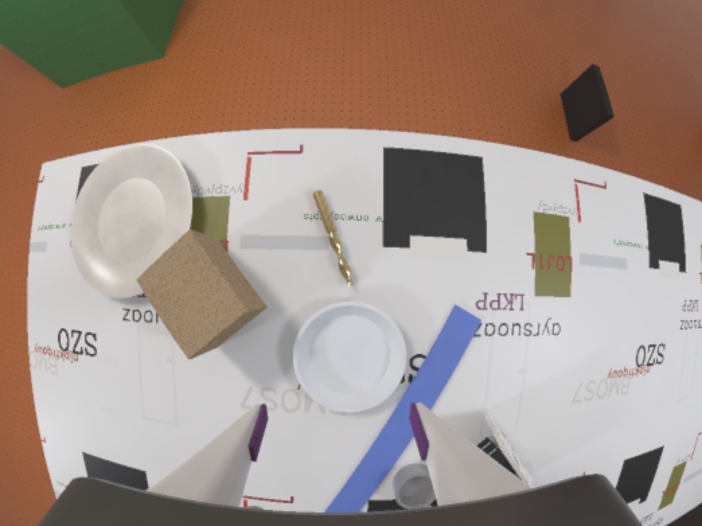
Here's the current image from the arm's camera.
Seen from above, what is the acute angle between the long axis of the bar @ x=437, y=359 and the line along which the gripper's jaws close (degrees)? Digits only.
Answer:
60
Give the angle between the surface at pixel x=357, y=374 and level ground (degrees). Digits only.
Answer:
0
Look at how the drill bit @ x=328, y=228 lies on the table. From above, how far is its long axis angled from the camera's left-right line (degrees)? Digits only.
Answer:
70
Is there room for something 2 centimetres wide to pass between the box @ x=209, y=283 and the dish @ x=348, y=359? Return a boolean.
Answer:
true
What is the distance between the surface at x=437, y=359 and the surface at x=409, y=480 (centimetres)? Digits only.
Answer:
13
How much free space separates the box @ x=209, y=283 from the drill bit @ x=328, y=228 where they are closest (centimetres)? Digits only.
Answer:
8
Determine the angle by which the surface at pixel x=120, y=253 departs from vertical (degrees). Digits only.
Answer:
90
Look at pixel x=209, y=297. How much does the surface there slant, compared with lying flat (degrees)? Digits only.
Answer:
0
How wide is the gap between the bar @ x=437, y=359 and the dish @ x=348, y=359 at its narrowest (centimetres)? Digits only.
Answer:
2
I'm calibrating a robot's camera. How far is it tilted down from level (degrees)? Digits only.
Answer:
85
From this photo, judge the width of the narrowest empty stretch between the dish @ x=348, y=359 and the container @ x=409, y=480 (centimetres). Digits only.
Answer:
8
